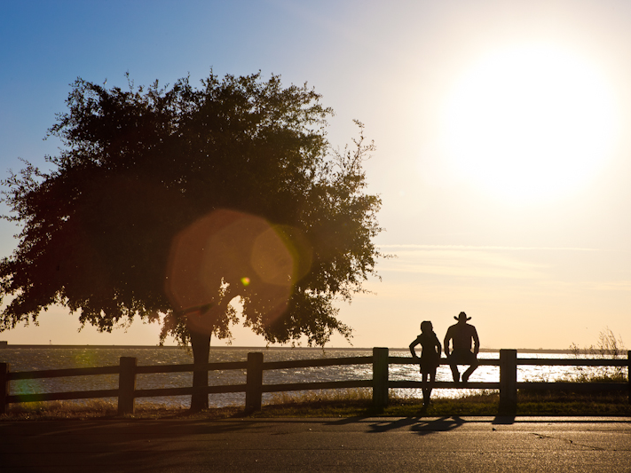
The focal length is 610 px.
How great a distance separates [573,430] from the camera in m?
10.3

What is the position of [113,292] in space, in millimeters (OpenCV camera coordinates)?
(-5631, 1554, 17018)

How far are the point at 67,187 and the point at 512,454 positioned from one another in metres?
14.1

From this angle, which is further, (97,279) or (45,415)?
(97,279)

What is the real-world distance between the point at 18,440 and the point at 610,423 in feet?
33.5

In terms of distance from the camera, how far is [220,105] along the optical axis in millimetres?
18056

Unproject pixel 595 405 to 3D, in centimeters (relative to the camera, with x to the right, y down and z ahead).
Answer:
(624, 378, 1375)

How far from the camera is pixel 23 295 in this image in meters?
17.3

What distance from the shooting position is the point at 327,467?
7162 mm

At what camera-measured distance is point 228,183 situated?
16.9 meters

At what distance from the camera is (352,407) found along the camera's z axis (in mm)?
14359

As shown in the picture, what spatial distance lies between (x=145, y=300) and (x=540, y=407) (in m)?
10.4

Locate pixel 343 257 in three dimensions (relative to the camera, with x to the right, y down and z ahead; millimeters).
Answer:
(874, 656, 18930)

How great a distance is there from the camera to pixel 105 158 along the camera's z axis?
58.2 feet

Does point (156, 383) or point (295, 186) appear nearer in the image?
point (295, 186)

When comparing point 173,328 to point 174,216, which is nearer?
point 174,216

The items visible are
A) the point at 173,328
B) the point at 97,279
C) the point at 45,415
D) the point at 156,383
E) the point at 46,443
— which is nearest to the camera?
the point at 46,443

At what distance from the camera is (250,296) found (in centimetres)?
1872

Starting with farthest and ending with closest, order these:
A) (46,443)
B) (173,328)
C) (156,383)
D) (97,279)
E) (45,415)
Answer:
(156,383) > (173,328) > (97,279) > (45,415) > (46,443)

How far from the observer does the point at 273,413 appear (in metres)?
13.5

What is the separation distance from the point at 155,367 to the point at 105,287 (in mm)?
3926

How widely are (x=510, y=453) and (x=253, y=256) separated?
10746 mm

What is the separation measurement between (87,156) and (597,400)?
50.5ft
